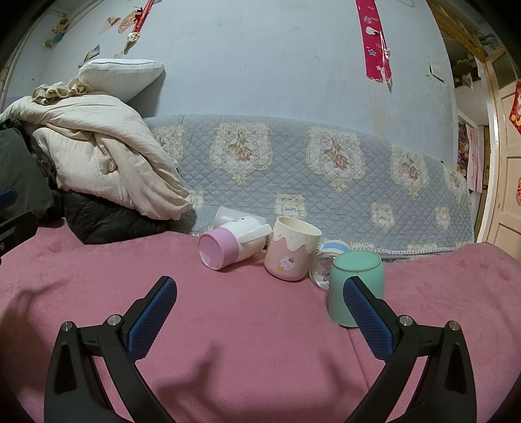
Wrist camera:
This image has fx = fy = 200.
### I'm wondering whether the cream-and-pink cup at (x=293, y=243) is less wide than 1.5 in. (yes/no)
no

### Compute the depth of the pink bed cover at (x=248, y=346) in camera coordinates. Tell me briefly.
7.0 in from the camera.

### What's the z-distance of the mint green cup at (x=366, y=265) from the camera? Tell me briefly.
About 9.3 in.

